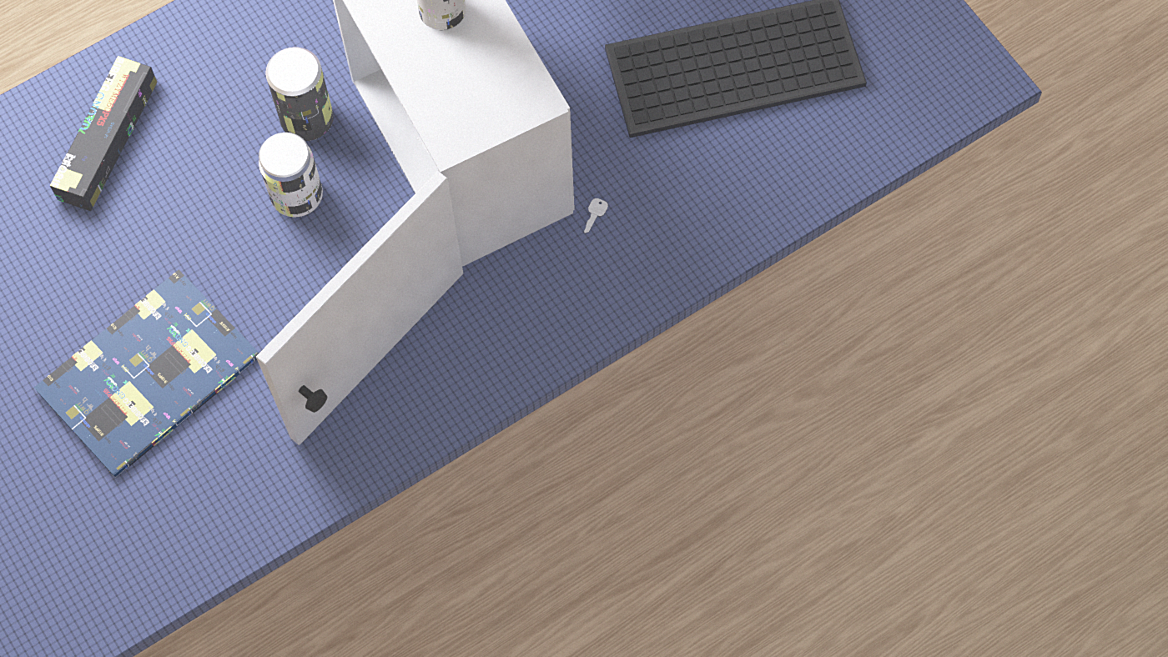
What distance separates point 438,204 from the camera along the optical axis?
2292mm

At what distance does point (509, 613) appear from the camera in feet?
9.948

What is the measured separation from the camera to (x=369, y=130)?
8.451ft

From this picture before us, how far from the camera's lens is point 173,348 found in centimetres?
245.3

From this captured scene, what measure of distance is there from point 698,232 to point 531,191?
22.5cm

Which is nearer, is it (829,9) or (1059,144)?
(829,9)

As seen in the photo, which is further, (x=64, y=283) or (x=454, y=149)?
(x=64, y=283)

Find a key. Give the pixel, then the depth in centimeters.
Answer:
[596, 212], 252.4 centimeters

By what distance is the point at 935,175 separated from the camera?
3.298m

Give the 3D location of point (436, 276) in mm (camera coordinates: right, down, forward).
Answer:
(-171, -61, 2428)

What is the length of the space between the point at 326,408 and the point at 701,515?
0.844 metres

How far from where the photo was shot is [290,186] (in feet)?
8.040

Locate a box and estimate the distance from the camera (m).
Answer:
(103, 133), 2.535 m

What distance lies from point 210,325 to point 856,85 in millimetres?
838

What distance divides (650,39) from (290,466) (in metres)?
0.695

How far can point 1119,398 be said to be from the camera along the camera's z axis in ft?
10.326

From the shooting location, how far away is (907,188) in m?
3.290

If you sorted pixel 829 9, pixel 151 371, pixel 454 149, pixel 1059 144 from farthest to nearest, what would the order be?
pixel 1059 144
pixel 829 9
pixel 151 371
pixel 454 149

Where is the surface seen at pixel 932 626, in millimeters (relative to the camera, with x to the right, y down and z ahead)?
(502, 430, 3015)
